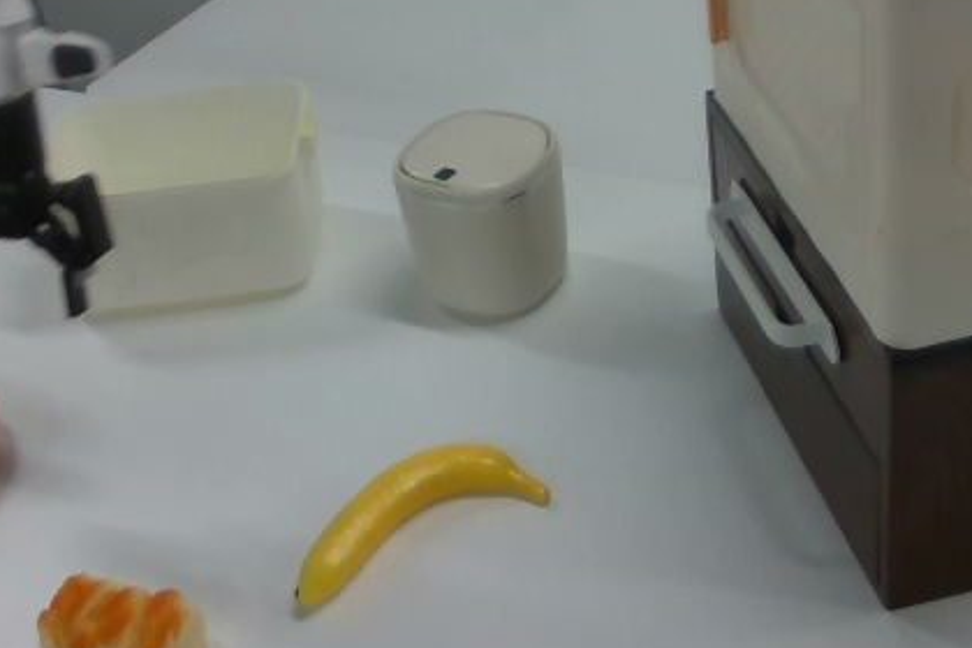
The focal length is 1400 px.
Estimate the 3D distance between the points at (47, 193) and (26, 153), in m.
0.033
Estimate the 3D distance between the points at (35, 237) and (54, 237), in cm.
1.3
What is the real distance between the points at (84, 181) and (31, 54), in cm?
9.7
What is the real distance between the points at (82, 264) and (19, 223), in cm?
5.2
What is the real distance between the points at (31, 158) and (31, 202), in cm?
3.3
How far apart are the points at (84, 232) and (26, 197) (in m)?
0.048
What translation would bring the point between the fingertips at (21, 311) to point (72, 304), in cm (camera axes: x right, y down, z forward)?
4.5, -0.6, -2.3
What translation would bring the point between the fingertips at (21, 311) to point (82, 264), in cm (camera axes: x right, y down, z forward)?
5.4, -3.5, -3.1
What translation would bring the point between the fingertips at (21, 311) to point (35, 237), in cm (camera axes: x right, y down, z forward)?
2.5, -5.5, -4.4
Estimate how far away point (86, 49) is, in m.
0.996
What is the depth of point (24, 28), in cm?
96.7
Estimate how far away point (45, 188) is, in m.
1.003
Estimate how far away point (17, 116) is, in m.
0.976
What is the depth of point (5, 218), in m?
1.000
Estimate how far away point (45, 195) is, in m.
1.000
